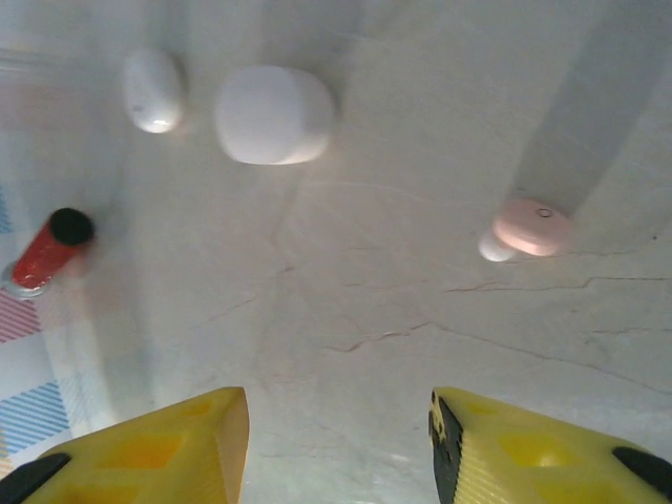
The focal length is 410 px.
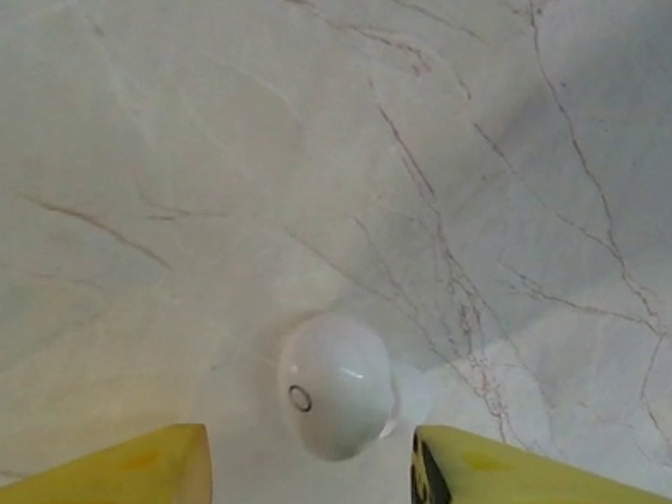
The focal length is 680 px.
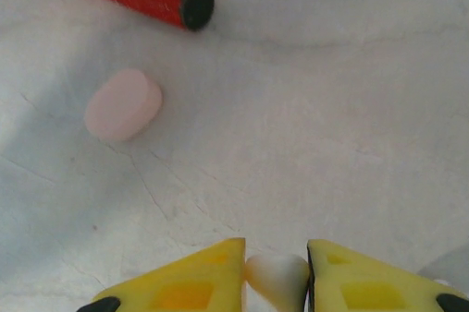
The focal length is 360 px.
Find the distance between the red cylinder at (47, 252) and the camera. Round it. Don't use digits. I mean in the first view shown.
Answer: Forty centimetres.
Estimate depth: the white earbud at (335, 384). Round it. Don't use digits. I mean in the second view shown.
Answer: Nine centimetres.
